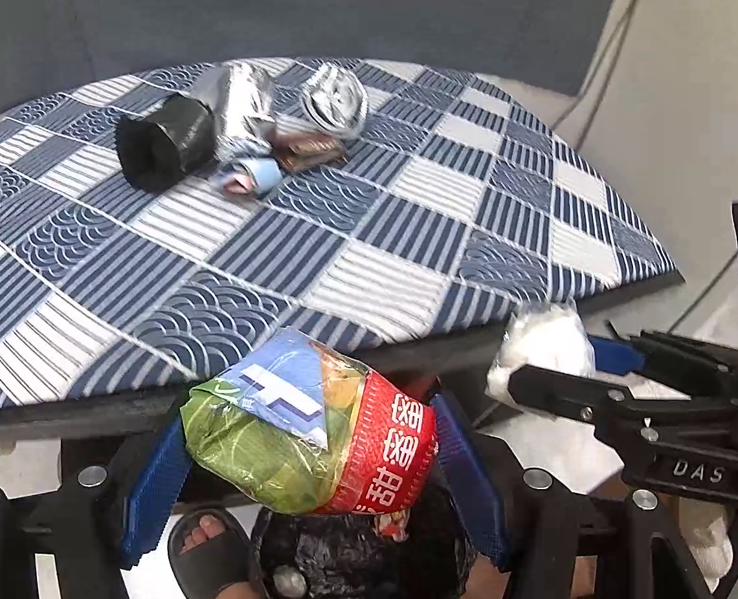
Which is the more faraway one, the spot at pixel (x=592, y=292) or the spot at pixel (x=302, y=424)?
The spot at pixel (x=592, y=292).
How far back from the lens is the spot at pixel (x=291, y=191)? Measure in cm.
30.9 centimetres.
how far is the spot at pixel (x=199, y=378) from the spot at pixel (x=281, y=533) in real life
Measure in cm.
34.7 centimetres.
Which is closest to the camera between the spot at pixel (x=199, y=378) and the spot at pixel (x=396, y=139)?
The spot at pixel (x=199, y=378).
In this photo, does the spot at pixel (x=281, y=533) lie less than 20 centimetres from the point the shot was taken from? Yes or no?
No.
